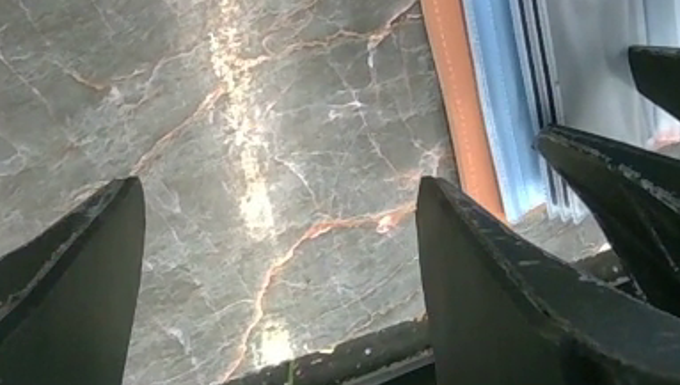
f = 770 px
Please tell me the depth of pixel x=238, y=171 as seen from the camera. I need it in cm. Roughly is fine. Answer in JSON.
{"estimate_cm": 24}
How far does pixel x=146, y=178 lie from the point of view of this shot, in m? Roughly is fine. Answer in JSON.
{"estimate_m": 0.23}
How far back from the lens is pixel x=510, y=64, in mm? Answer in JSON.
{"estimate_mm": 257}
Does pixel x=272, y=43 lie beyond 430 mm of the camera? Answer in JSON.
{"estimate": false}
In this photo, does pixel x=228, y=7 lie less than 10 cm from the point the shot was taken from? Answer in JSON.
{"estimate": false}
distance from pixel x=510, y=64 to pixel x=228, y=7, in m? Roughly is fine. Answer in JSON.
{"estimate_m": 0.10}
